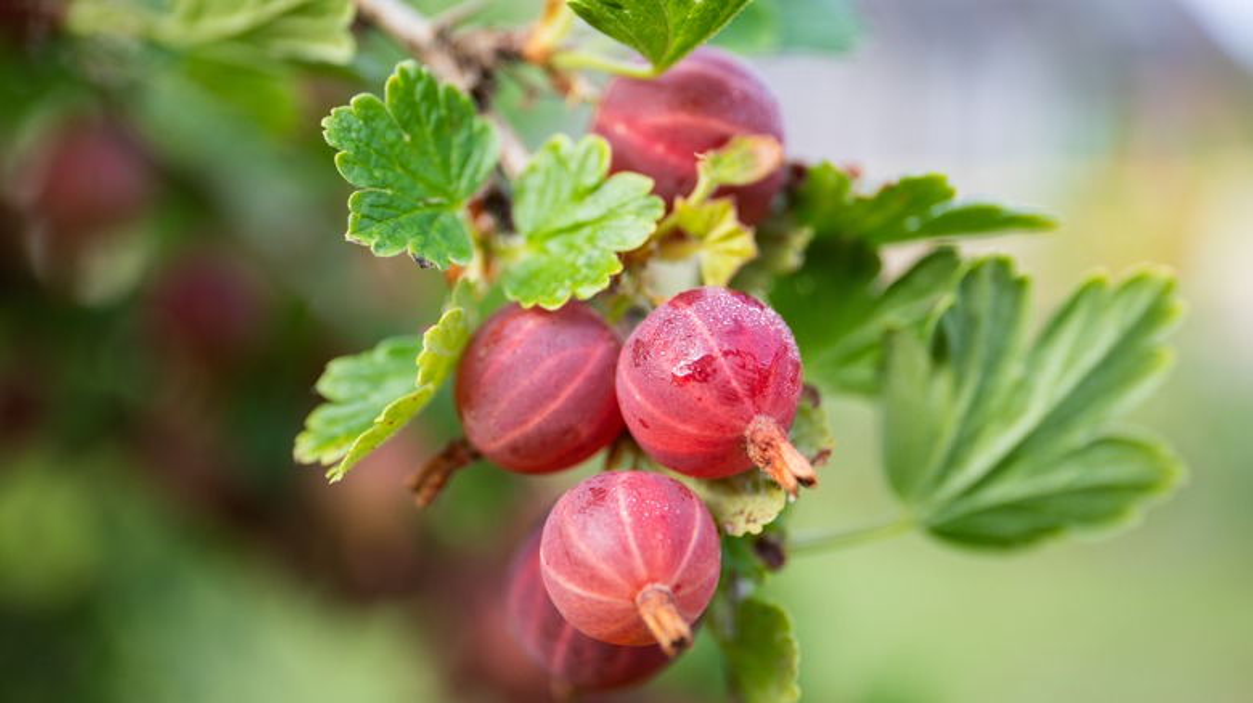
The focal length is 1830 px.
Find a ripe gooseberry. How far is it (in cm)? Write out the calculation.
Position in the image: (714, 387)
Endpoints: (656, 310), (794, 495)
Size in the image = sqrt((794 - 656)^2 + (495 - 310)^2) = 231 px
Real size: about 2.1 cm
Distance = focal length * real size / size in the image = 1830 * 2.1 / 231 = 16.6 cm
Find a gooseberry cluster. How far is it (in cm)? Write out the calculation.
Position in the image: (641, 387)
Endpoints: (579, 686), (709, 50)
Size in the image = sqrt((709 - 579)^2 + (686 - 50)^2) = 649 px
Real size: about 6.1 cm
Distance = focal length * real size / size in the image = 1830 * 6.1 / 649 = 17.2 cm
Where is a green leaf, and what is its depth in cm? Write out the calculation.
Position in the image: (1028, 410)
Endpoints: (893, 490), (1176, 316)
Size in the image = sqrt((1176 - 893)^2 + (490 - 316)^2) = 332 px
Real size: about 4.0 cm
Distance = focal length * real size / size in the image = 1830 * 4.0 / 332 = 22.0 cm
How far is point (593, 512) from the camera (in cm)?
16.9
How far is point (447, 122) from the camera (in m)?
0.190
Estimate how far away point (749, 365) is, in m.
0.168
